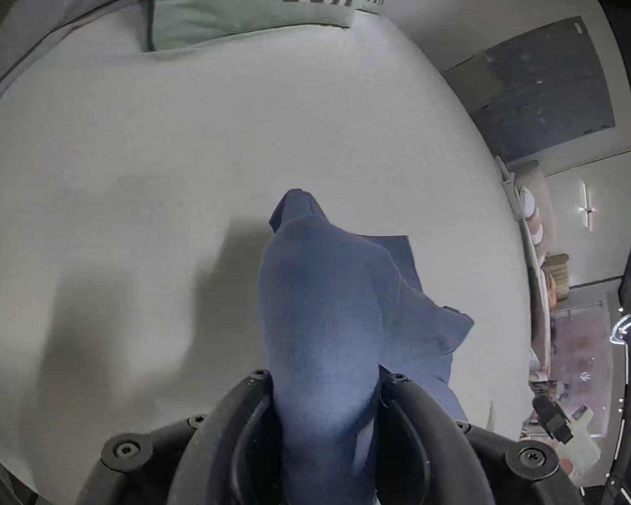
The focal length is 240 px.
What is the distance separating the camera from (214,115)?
141 mm

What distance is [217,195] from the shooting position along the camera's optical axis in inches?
5.25

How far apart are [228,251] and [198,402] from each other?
0.283ft

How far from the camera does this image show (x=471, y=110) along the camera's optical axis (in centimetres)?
134.6

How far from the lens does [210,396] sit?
0.343 ft

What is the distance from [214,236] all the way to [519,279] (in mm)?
1064

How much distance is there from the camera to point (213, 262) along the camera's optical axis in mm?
124

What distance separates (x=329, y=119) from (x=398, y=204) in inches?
4.51

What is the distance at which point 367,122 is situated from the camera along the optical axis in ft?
0.82

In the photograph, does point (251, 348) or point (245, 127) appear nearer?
point (251, 348)

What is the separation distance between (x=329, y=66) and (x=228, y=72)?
14.8 centimetres

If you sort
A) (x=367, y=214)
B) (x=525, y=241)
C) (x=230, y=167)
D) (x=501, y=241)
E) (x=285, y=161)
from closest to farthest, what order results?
(x=230, y=167) < (x=285, y=161) < (x=367, y=214) < (x=501, y=241) < (x=525, y=241)

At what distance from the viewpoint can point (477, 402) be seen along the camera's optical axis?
0.924ft

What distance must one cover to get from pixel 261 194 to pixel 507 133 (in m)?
3.27

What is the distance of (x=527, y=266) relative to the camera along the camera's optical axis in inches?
64.24

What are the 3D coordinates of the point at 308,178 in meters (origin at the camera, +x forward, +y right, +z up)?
(0.176, -0.006, 0.057)

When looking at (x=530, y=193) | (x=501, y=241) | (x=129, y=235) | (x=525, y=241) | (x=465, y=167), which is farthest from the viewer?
(x=530, y=193)

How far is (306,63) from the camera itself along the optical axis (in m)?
0.21

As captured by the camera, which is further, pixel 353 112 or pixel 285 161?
pixel 353 112

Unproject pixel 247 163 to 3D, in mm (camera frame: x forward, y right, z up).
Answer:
(149, -46, 60)

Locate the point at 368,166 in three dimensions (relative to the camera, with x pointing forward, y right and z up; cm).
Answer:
(22.5, 5.3, 8.8)

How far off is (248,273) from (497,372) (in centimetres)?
54.8

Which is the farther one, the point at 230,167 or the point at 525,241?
the point at 525,241
